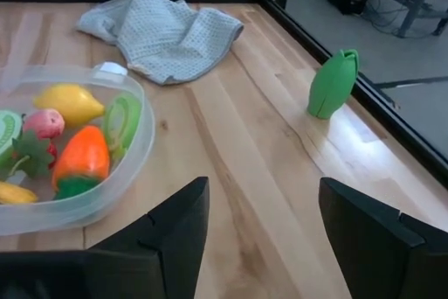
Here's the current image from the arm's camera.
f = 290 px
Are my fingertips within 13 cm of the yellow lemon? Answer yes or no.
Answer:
no
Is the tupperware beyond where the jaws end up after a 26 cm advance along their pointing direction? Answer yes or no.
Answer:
no
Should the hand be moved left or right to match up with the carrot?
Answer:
left
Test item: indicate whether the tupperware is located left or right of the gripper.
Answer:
left
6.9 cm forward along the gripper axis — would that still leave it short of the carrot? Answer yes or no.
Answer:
yes
